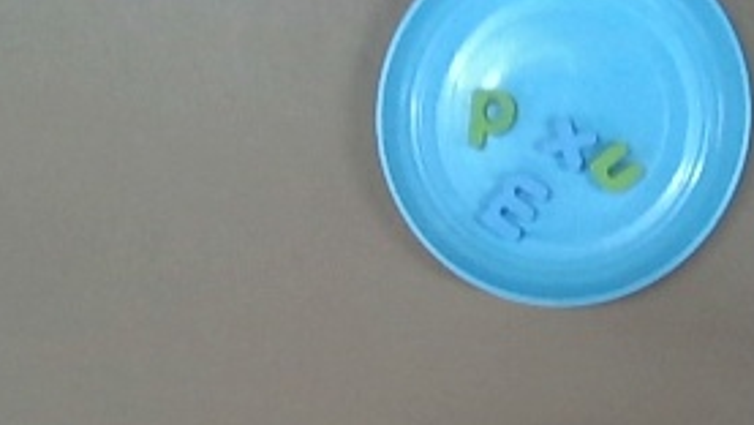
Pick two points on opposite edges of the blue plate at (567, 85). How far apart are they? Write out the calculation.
True size ≈ 19.8 cm
Opposite edges: (379, 114), (749, 114)
Size in the image = 749 - 379 = 370 px
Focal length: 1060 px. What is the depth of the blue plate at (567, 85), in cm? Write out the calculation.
Depth = focal length × true size / size in the image = 1060 × 19.8 / 370 = 56.7 cm
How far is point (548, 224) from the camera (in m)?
0.59
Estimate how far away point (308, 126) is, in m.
0.59
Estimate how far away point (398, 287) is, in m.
0.61
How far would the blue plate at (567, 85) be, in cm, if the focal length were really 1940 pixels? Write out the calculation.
Depth = focal length × true size / size in the image = 1940 × 19.8 / 370 = 103.8 cm
